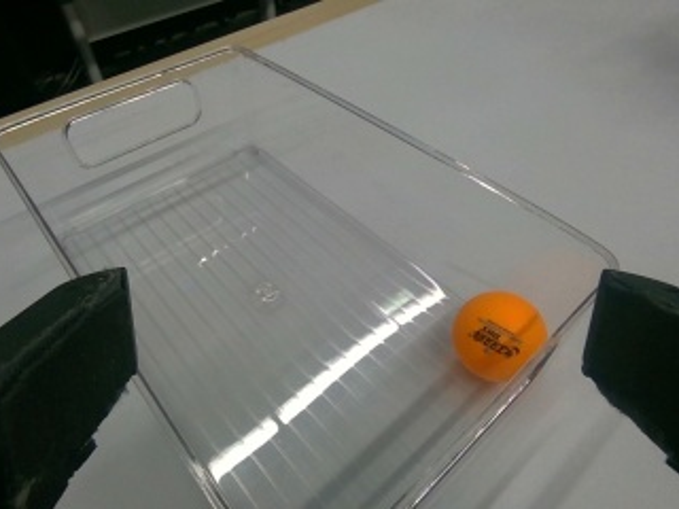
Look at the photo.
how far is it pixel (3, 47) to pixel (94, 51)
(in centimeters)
44.2 centimeters
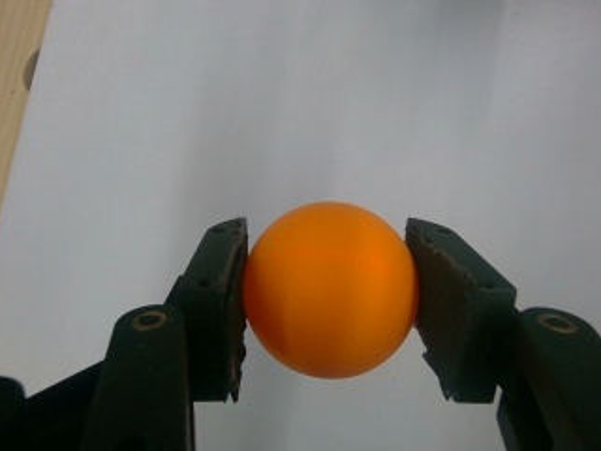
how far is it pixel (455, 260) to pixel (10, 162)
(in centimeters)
42.1 centimeters
